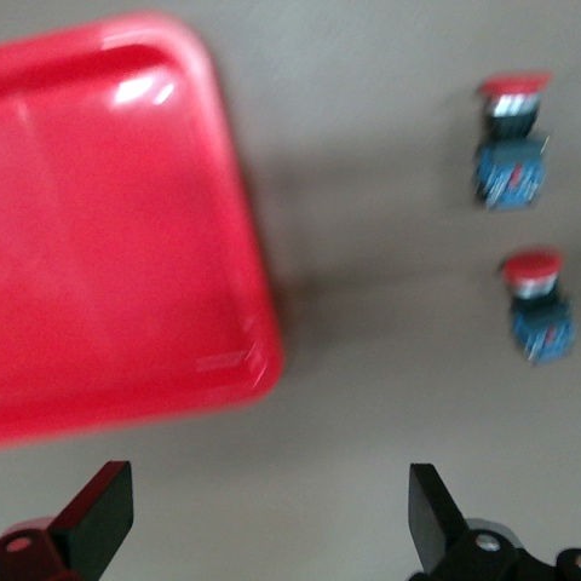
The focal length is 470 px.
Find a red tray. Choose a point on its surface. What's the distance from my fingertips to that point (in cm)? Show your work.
Where the fingertips would meet: pixel (272, 473), depth: about 16.4 cm
Red tray: pixel (88, 289), depth: about 35.2 cm
Forward = object depth - fingertip depth = 35.2 - 16.4 = 18.8 cm
Right of the fingertips: about -15.0 cm
Down from the fingertips: about -6.7 cm
Total distance = sqrt(forward^2 + right^2 + down^2) = sqrt(18.8^2 + (-15.0)^2 + (-6.7)^2) = 25.0 cm
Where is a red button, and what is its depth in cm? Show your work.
Location: (533, 265)
Edges: (504, 270), (562, 260)
Apparent span = sqrt((562 - 504)^2 + (270 - 260)^2) = 59 px
Real span: about 4.0 cm
Depth = focal length * real span / apparent span = 470 * 4.0 / 59 = 31.9 cm
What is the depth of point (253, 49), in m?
0.293
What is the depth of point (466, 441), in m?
0.409
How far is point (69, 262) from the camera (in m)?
0.344
